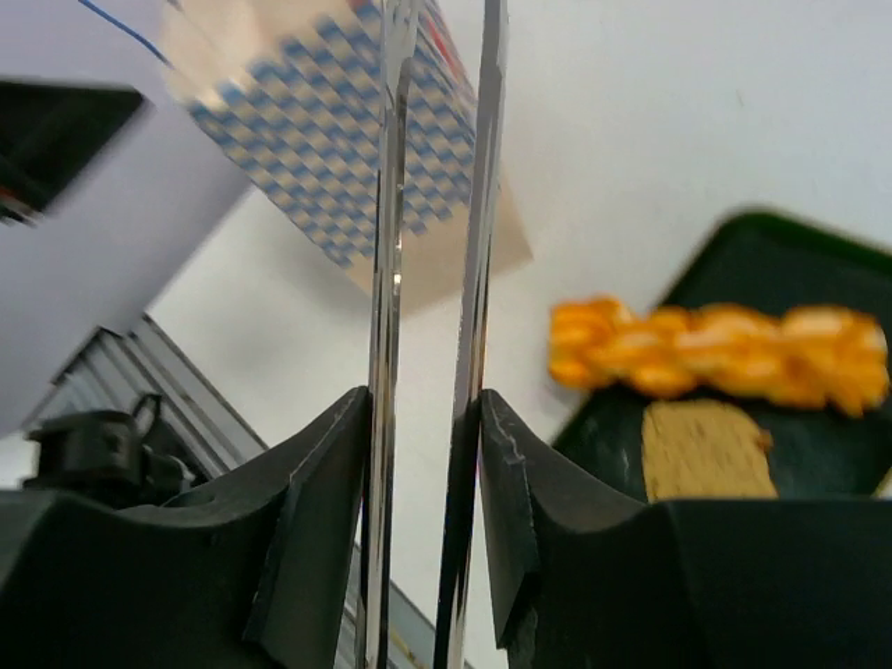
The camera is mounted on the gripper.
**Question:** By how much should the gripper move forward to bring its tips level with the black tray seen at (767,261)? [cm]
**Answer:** Something like 23.8 cm.

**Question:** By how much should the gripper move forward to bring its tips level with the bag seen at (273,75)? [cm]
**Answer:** Something like 23.9 cm.

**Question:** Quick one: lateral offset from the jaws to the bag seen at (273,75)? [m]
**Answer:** Around 0.096 m to the left.

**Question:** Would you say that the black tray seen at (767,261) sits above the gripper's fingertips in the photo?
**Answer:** Yes.

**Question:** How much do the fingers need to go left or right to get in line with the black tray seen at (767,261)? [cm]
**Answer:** 25.6 cm to the right, more or less.

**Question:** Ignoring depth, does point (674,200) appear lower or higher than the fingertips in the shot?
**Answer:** Point (674,200) is higher in the shot.

